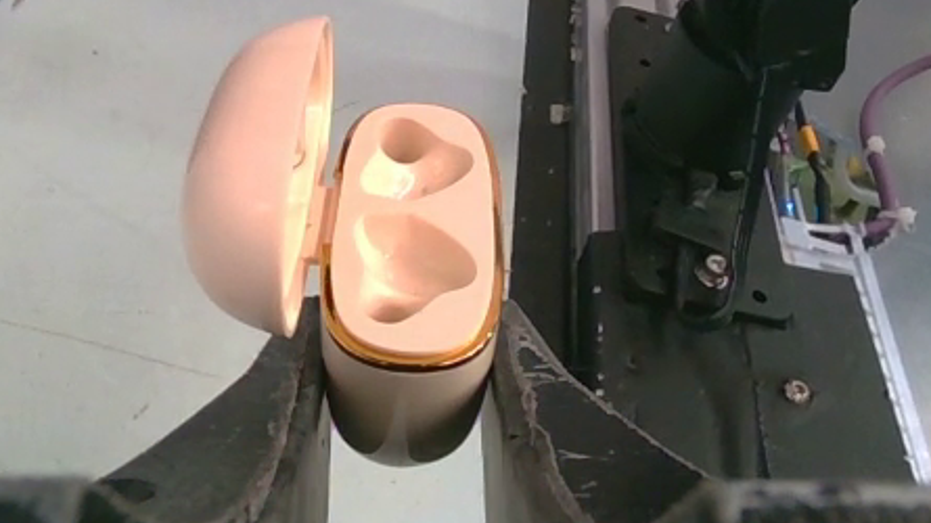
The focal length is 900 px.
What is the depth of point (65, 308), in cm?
29.8
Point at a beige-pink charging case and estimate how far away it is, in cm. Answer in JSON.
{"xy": [398, 229], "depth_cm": 11.4}
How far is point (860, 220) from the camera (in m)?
0.414
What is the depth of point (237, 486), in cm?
7.5
